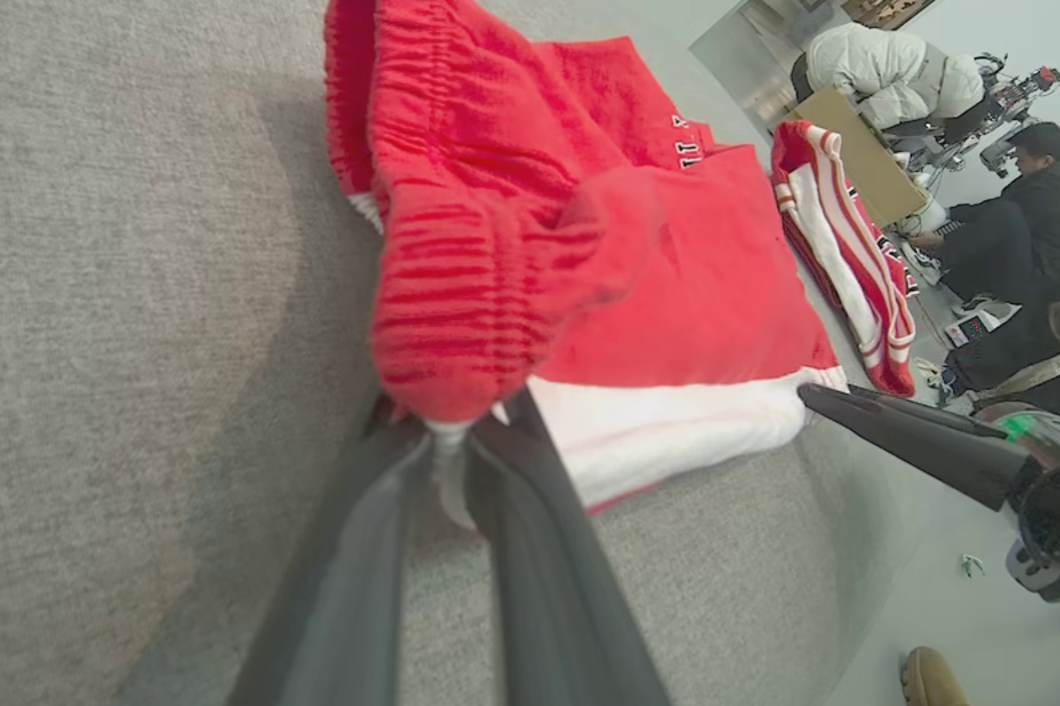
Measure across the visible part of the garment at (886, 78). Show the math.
Actual size: about 74.0 cm
Edges: (808, 64), (982, 97)
Size in the image = sqrt((982 - 808)^2 + (97 - 64)^2) = 177 px
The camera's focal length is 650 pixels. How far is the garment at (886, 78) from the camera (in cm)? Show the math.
Depth = focal length * actual size / size in the image = 650 * 74.0 / 177 = 271.8 cm
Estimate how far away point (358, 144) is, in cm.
15.6
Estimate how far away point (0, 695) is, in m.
0.085
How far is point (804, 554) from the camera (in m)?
0.258
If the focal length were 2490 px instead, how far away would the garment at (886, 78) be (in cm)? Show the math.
Depth = focal length * actual size / size in the image = 2490 * 74.0 / 177 = 1041.0 cm
